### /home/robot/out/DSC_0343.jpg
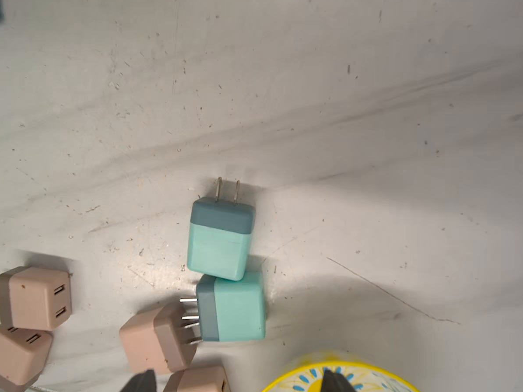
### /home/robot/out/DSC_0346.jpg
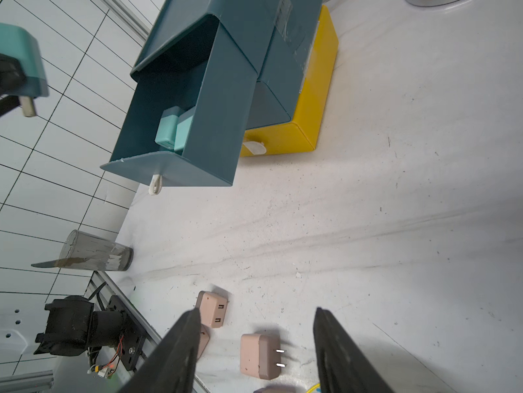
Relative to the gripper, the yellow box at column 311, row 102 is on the right.
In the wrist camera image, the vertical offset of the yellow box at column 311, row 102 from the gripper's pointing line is 2 inches up.
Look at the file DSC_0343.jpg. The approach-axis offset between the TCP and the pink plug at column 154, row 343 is 4 inches.
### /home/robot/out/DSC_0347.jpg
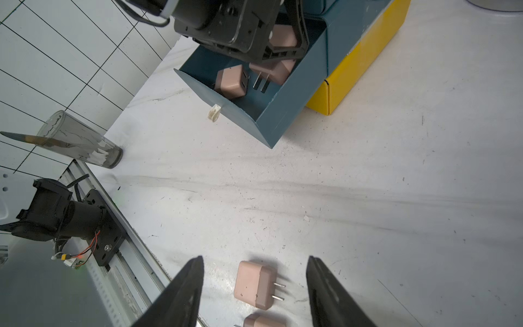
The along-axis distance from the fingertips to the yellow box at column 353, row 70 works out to 10 inches.
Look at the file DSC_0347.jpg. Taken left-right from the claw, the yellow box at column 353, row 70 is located 6 inches to the right.
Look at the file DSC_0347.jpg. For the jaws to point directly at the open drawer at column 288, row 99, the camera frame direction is up.
